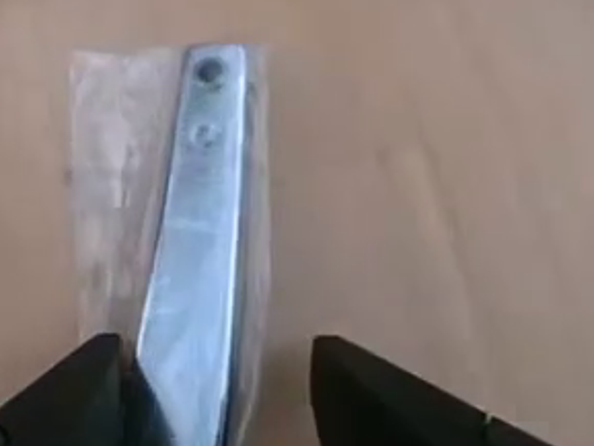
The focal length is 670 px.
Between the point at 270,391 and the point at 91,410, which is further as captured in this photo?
the point at 270,391

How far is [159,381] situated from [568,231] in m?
0.08

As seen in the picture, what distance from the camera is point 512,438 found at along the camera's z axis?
2.92 inches

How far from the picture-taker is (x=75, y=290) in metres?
0.10

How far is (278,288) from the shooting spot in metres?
0.12

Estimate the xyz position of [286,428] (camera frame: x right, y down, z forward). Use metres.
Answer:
(-0.002, 0.034, 0.111)

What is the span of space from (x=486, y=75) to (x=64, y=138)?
0.268ft

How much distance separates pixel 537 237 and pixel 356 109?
41 millimetres

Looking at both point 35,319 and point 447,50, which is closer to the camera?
point 35,319

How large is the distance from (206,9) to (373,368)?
74 millimetres

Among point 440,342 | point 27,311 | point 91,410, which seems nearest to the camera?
point 91,410

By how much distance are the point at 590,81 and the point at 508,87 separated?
0.69 inches

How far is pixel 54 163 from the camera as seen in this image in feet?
0.35

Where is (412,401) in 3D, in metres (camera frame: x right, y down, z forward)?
(0.013, 0.021, 0.082)

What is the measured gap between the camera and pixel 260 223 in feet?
0.38

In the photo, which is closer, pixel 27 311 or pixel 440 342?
pixel 27 311

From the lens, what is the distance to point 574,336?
0.13 meters

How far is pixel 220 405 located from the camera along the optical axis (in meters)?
0.10

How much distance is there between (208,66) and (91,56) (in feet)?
0.07

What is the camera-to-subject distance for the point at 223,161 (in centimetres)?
10.9

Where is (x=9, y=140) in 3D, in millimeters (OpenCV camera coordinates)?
(-50, -15, 110)

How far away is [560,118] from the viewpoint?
14.2 cm

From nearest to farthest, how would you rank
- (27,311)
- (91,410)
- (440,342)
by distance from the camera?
(91,410)
(27,311)
(440,342)
